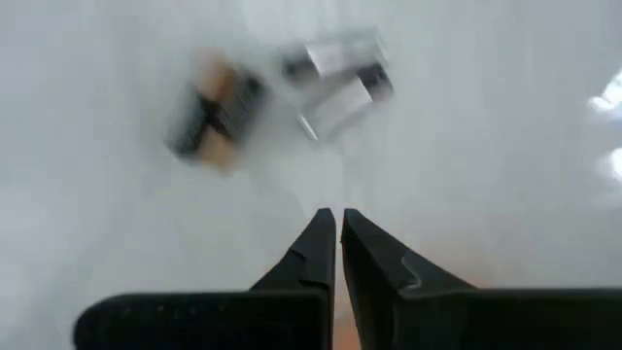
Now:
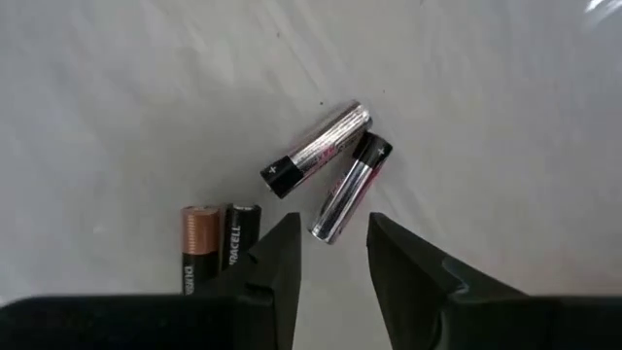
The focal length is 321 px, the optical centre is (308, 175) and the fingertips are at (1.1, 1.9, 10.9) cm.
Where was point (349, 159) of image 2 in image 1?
[352, 74]
